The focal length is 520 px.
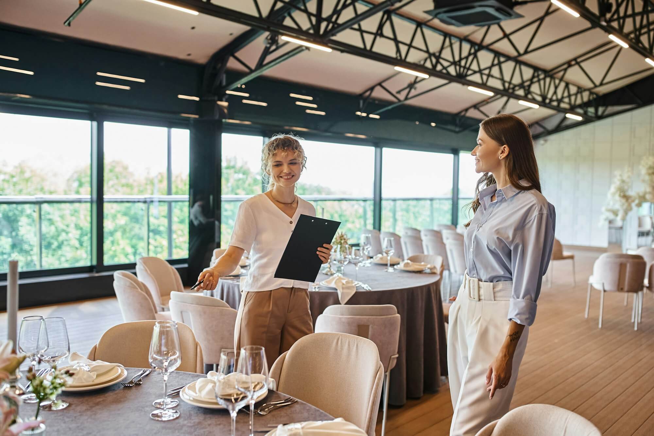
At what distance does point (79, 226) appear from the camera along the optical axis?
24.3ft

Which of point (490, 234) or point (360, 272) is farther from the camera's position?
point (360, 272)

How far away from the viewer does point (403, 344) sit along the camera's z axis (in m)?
3.93

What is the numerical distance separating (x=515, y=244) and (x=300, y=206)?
117 cm

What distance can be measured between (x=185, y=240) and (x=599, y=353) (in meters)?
6.17

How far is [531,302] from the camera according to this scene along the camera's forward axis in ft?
6.36

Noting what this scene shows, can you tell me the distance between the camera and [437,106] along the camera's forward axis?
12.9 metres

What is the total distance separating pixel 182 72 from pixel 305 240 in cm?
639

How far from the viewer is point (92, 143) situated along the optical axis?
745cm

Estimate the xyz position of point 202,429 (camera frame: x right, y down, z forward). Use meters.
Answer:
(-0.37, 0.63, 1.55)

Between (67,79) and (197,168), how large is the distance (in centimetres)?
235

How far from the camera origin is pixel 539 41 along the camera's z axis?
999cm

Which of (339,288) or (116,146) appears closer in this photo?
(339,288)

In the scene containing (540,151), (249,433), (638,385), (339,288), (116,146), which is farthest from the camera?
(540,151)

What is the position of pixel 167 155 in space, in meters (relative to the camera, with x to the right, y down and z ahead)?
(-2.56, -1.00, 8.33)

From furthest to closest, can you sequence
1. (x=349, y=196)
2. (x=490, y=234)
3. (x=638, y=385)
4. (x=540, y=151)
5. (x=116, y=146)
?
(x=540, y=151) > (x=349, y=196) > (x=116, y=146) > (x=638, y=385) > (x=490, y=234)

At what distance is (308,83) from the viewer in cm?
988

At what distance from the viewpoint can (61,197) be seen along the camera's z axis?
7.21 metres

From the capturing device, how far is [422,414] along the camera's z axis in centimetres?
384

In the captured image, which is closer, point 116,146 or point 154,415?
point 154,415

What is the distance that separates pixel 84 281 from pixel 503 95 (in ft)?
27.5

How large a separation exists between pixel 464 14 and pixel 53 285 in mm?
6520

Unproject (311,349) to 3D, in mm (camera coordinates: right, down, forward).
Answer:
(-64, 556, 2193)
